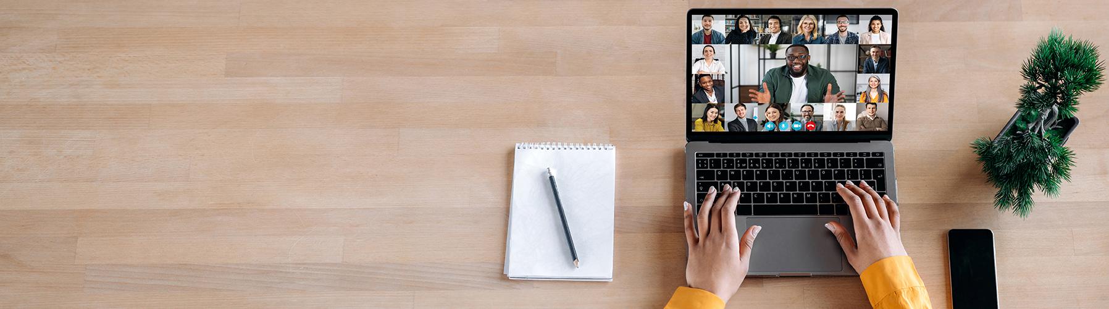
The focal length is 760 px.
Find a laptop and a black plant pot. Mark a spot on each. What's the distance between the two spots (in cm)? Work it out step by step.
Laptop: pixel (790, 123), depth ≈ 110.7 cm
Black plant pot: pixel (1062, 123), depth ≈ 111.0 cm
Difference across the image ≈ 39.9 cm
Depth difference = 111.0 - 110.7 = 0.3 cm
Distance = sqrt(difference across the image^2 + depth difference^2) = sqrt(39.9^2 + 0.3^2) = 39.9 cm
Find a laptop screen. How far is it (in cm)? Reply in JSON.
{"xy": [790, 71], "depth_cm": 109.2}
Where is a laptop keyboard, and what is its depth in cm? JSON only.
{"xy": [788, 180], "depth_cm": 110.7}
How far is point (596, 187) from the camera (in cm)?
115.7
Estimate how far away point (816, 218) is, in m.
1.10
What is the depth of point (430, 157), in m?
1.18
